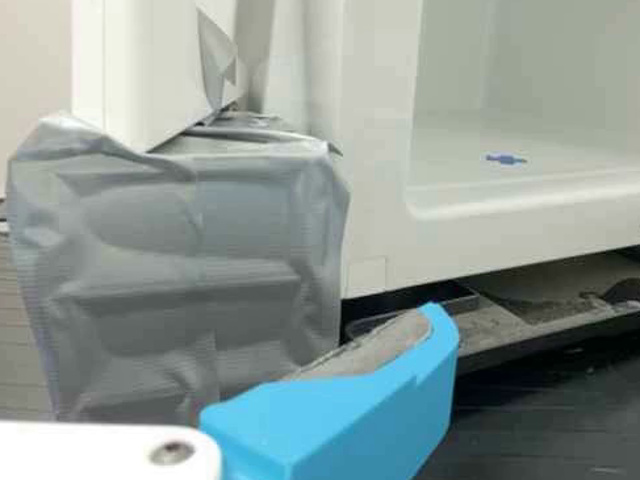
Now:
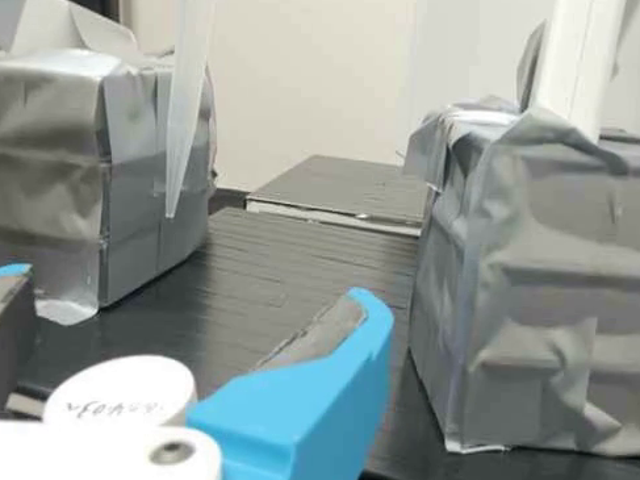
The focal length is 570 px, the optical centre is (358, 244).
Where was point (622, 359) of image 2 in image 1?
[253, 370]
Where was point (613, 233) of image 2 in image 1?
[199, 243]
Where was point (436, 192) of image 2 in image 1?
hidden
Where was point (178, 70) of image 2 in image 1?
out of view
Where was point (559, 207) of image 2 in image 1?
[124, 224]
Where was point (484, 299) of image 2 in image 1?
[62, 338]
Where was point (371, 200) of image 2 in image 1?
hidden
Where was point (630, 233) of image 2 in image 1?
[219, 240]
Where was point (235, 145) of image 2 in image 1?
hidden
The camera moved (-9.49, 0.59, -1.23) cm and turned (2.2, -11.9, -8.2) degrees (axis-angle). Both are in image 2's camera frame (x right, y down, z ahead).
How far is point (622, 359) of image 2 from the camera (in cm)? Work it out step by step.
In image 1: (253, 370)
Lens distortion: small
Corrected for the turn = (253, 370) rotated by (-2.2, 11.9, 8.2) degrees = (354, 383)
Parallax in x = 354 - 622 = -268 px
Pixels from centre = 354 - 358 = -4 px
Depth = (focal length * move right - pixels from centre * move ahead) / parallax = (570 * (-9.49) - (-4) * (-1.23)) / (-268) = (-5409.3 - 4.92) / (-268) = -5414.22 / (-268) = 20.2 cm
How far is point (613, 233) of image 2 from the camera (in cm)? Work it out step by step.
In image 1: (199, 243)
Lens distortion: small
Corrected for the turn = (199, 243) rotated by (-2.2, 11.9, 8.2) degrees = (321, 251)
Parallax in x = 321 - 613 = -292 px
Pixels from centre = 321 - 358 = -37 px
Depth = (focal length * move right - pixels from centre * move ahead) / parallax = (570 * (-9.49) - (-37) * (-1.23)) / (-292) = (-5409.3 - 45.51) / (-292) = -5454.81 / (-292) = 18.7 cm
